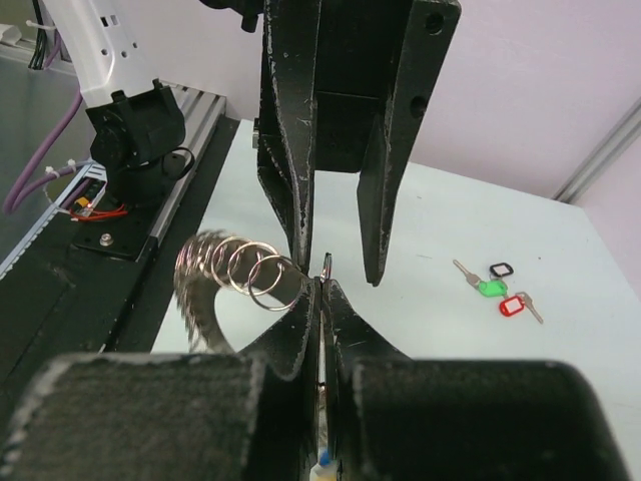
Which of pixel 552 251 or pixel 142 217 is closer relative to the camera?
pixel 142 217

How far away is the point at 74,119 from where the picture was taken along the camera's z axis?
57.4 cm

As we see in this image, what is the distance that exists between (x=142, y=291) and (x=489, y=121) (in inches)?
25.76

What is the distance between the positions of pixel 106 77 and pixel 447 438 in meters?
0.44

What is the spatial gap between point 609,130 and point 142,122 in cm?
79.9

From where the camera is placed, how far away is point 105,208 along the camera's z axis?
1.534ft

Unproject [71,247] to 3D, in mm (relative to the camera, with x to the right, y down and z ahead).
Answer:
(-278, 4, 426)

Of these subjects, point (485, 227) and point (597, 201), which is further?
point (597, 201)

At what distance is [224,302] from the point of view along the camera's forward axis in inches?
17.15

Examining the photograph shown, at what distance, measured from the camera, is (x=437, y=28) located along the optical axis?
6.26 inches

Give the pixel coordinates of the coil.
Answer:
(225,266)

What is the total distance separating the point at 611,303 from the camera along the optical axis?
0.61 meters

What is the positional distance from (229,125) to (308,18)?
56.8cm

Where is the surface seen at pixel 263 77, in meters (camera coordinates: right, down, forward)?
(-0.028, -0.074, 0.176)

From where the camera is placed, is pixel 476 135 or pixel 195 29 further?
pixel 476 135

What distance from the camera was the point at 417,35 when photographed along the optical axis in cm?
15.8

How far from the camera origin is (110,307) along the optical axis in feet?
1.29

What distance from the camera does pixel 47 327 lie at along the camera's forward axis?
0.36m
